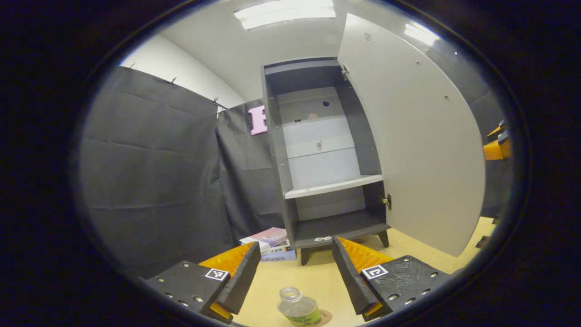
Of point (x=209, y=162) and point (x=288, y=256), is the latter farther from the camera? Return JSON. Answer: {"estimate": false}
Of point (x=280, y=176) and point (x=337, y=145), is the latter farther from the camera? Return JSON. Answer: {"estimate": true}
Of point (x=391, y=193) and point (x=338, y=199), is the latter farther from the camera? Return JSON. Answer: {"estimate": true}
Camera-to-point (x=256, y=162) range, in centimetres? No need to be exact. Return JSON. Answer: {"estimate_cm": 113}
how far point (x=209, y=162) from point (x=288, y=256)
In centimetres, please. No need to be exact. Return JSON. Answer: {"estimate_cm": 99}
